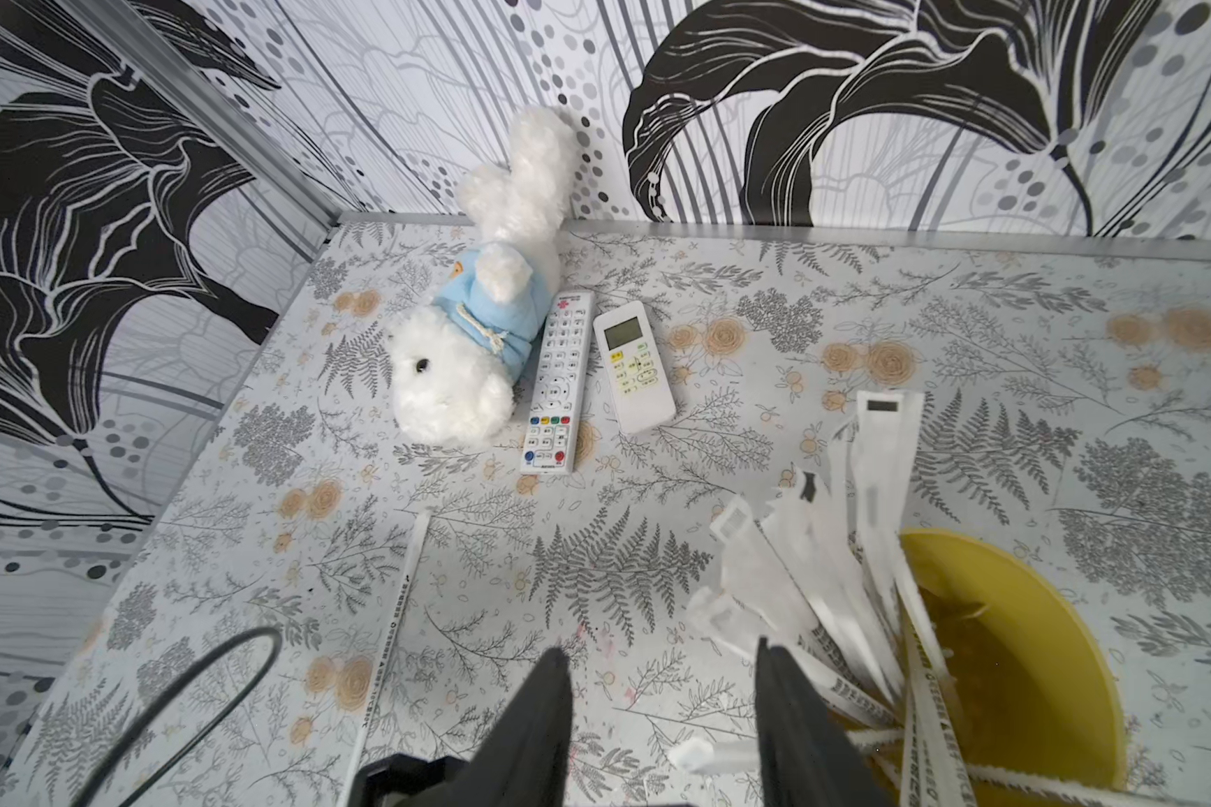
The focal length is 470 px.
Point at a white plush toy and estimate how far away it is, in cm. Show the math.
Location: (458, 348)
Endpoints: (423, 441), (549, 109)
Apparent size = √((549 − 423)² + (441 − 109)²) = 355 px
Real size ≈ 30.1 cm
Distance from the camera = focal length × real size / apparent size = 470 × 30.1 / 355 = 39.9 cm
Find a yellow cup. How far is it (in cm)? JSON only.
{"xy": [1031, 674], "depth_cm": 21.8}
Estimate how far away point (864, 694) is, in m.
0.197
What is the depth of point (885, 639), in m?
0.187
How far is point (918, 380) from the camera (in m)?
0.388
